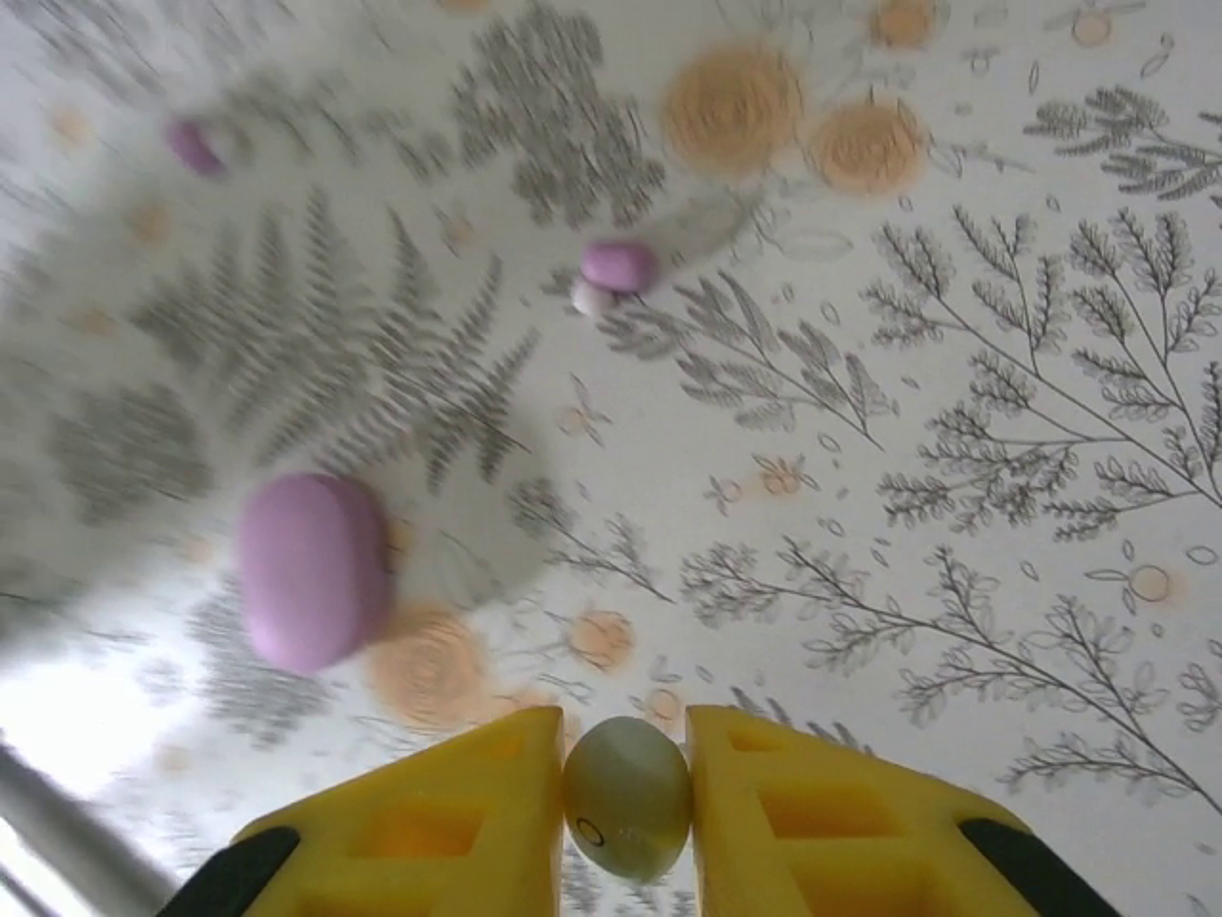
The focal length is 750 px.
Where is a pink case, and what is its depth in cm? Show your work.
Position in the image: (312, 570)
Edges: (303, 473), (324, 667)
Span in the image = sqrt((324 - 303)^2 + (667 - 473)^2) = 195 px
Real span: about 5.8 cm
Depth = focal length * real span / span in the image = 750 * 5.8 / 195 = 22.3 cm
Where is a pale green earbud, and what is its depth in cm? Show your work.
Position in the image: (627, 797)
Edges: (628, 717), (628, 877)
Span in the image = 877 - 717 = 160 px
Real span: about 1.7 cm
Depth = focal length * real span / span in the image = 750 * 1.7 / 160 = 8.0 cm
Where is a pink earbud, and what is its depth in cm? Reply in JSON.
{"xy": [615, 268], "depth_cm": 21.4}
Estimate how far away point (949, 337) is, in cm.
20.3
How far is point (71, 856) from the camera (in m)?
0.264
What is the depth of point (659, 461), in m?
0.220
